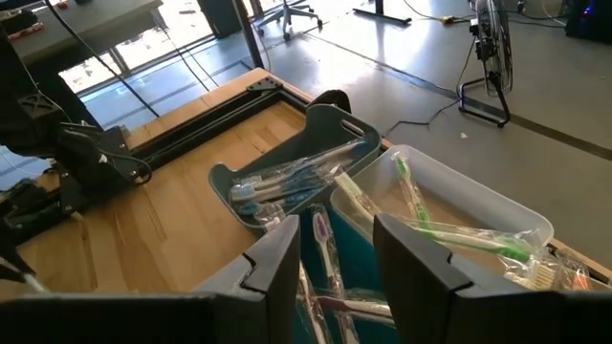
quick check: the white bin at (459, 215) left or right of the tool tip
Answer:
Right.
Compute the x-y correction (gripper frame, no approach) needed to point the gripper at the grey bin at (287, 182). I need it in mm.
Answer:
Left: 44 mm, then down: 104 mm.
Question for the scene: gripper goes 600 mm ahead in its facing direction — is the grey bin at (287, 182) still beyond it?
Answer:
No.
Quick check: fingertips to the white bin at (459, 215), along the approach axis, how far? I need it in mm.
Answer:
219 mm.
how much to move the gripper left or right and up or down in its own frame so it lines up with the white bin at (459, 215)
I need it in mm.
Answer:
Right: 159 mm, then down: 116 mm.
